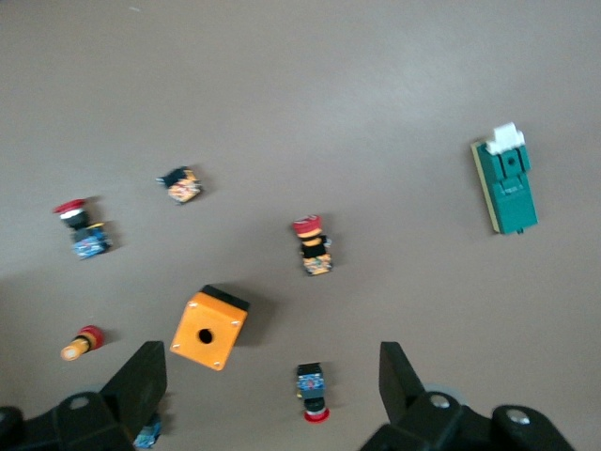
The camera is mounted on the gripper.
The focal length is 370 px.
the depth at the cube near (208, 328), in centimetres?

I'd estimate 46.3cm.

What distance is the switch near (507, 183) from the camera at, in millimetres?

441mm from the camera.

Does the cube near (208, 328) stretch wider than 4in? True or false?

False

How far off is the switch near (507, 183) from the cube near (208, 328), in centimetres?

Roughly 41.2cm in a straight line.

